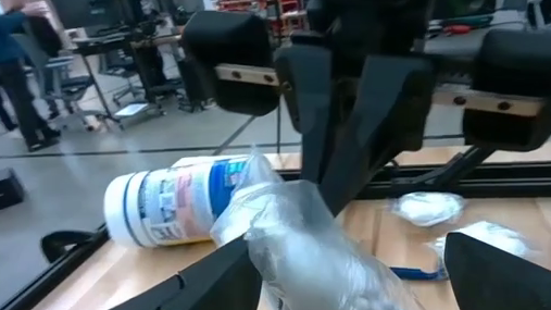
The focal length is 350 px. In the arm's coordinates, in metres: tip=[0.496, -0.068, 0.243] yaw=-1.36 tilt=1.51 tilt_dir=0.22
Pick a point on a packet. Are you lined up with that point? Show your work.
Packet: pixel (321, 261)
Where the gripper would land if it went straight down: (357, 266)
Error right in the picture ≈ -0.011 m
Error up in the picture ≈ -0.005 m
Picture right, in the arm's axes = (cos(yaw), sin(yaw)) = (cos(-1.36), sin(-1.36)) = (0.209, -0.978)
Picture up, in the arm's axes = (-sin(yaw), cos(yaw)) = (0.978, 0.209)
Move = error right * picture right + error up * picture up = -0.011 * (0.209, -0.978) + (-0.005) * (0.978, 0.209) = (-0.007, 0.010) m
Goal = tip + move = (0.496, -0.068) + (-0.007, 0.010) = (0.489, -0.058) m
Distance to move = sqrt((-0.007)^2 + 0.010^2) = 0.012 m
Lined up (within 0.02 m)? 0.012 < 0.02, so yes
